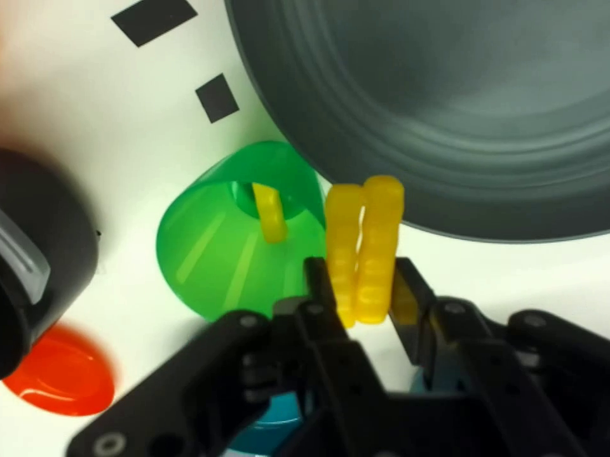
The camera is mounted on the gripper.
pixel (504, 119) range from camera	23.1 cm
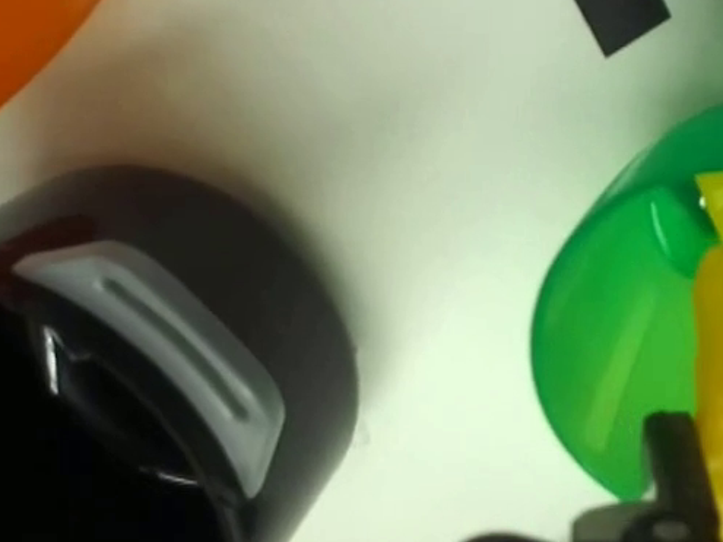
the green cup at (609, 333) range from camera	20.2 cm
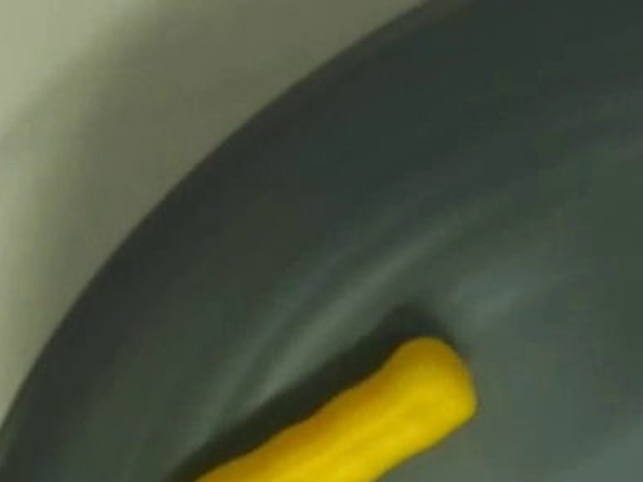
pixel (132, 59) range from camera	18.0 cm
